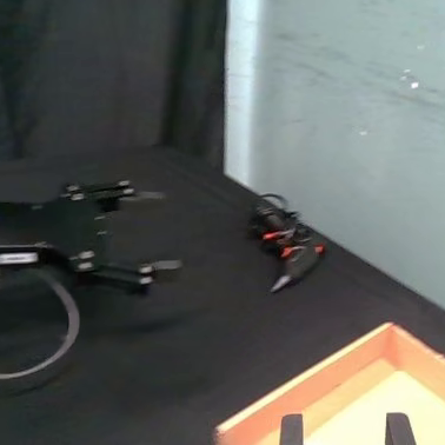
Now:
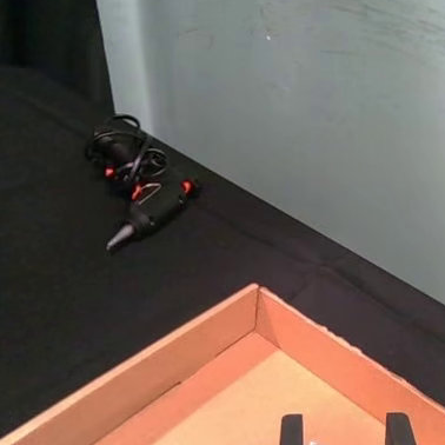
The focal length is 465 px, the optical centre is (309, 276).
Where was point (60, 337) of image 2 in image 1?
[254, 347]
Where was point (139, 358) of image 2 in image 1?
[326, 362]
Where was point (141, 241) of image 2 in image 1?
[291, 288]
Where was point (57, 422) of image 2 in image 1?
[285, 393]
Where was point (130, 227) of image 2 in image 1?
[286, 277]
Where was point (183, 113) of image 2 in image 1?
[278, 184]
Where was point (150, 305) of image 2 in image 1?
[307, 332]
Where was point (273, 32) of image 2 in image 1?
[368, 129]
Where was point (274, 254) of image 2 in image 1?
[386, 305]
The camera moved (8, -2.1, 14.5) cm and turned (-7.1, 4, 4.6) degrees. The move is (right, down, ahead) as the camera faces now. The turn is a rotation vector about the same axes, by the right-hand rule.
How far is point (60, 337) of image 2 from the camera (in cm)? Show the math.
Same point in image 1: (254, 347)
Lens distortion: small
With the camera's turn undone = (254, 347) rotated by (7.1, -4, -4.6) degrees = (225, 295)
Shift in x = 225 - 60 = 165 px
Pixels from centre = 225 - 309 = -84 px
Depth = (focal length * move right - pixels from centre * move ahead) / shift = (465 * 8 - (-84) * 14.5) / 165 = (3720 - (-1218)) / 165 = 4938 / 165 = 29.9 cm
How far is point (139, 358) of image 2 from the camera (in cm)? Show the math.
Same point in image 1: (326, 362)
Lens distortion: small
With the camera's turn undone = (326, 362) rotated by (7.1, -4, -4.6) degrees = (298, 303)
Shift in x = 298 - 139 = 159 px
Pixels from centre = 298 - 309 = -11 px
Depth = (focal length * move right - pixels from centre * move ahead) / shift = (465 * 8 - (-11) * 14.5) / 159 = (3720 - (-159.5)) / 159 = 3879.5 / 159 = 24.4 cm
